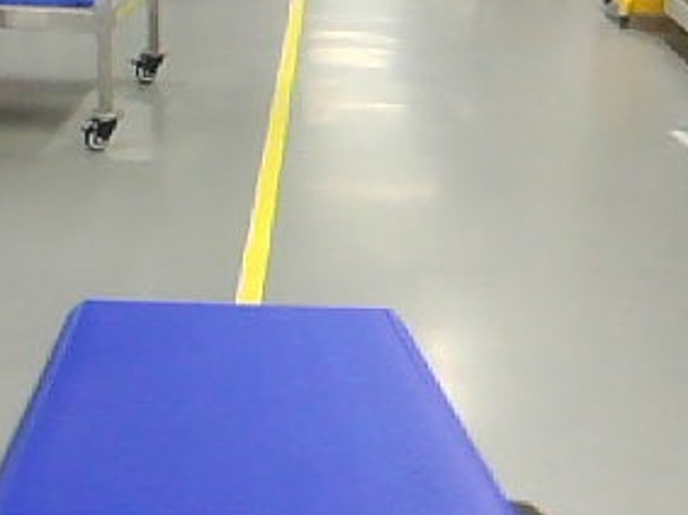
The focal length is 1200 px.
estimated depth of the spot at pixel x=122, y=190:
121 in
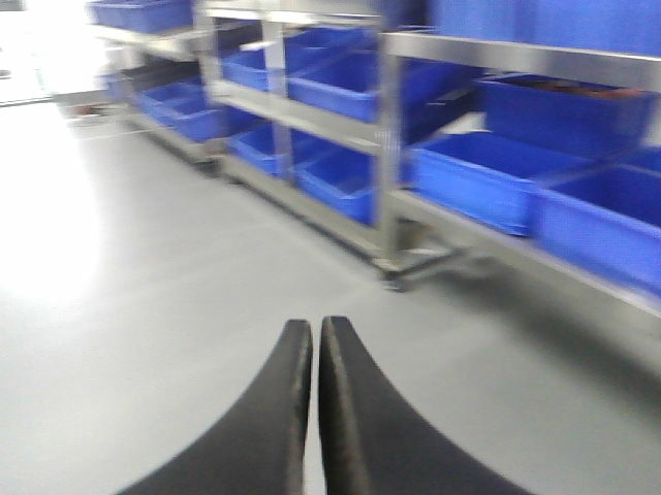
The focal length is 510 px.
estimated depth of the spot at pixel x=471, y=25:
51 in
